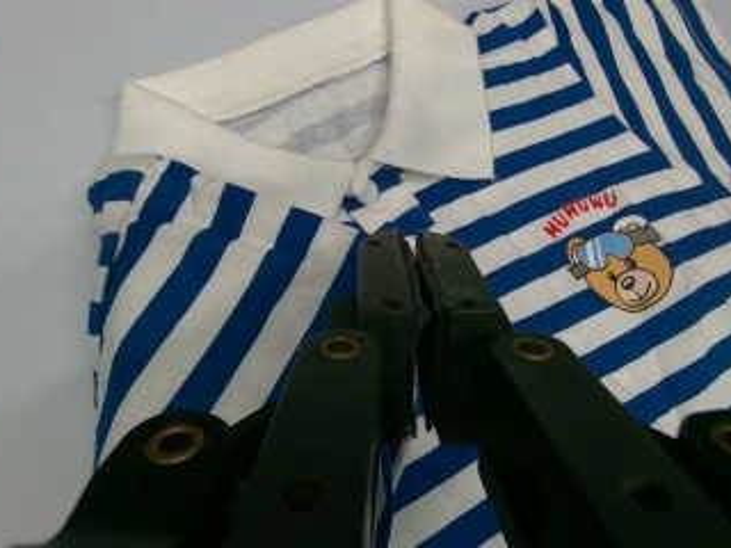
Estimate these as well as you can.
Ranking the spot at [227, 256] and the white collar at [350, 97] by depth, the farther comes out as the white collar at [350, 97].
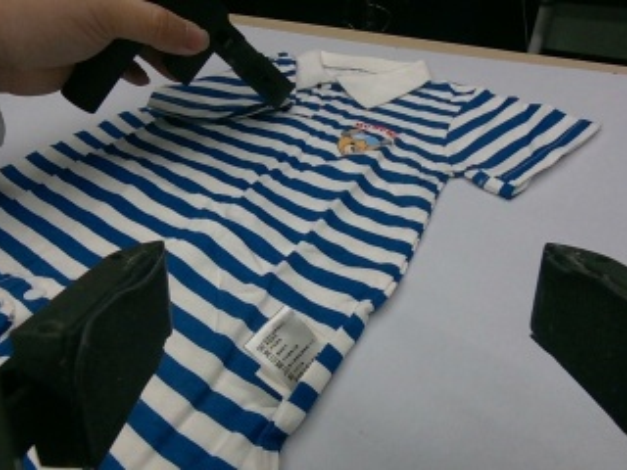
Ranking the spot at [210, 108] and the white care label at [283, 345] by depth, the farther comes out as the spot at [210, 108].
